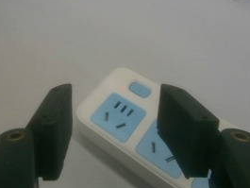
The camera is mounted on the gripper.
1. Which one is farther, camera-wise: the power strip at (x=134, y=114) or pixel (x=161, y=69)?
Pixel (x=161, y=69) lies farther out.
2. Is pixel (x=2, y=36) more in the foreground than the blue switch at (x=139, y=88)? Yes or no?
no
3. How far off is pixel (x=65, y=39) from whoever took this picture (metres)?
0.254m or so.
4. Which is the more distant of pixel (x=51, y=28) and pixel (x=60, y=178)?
Looks like pixel (x=51, y=28).
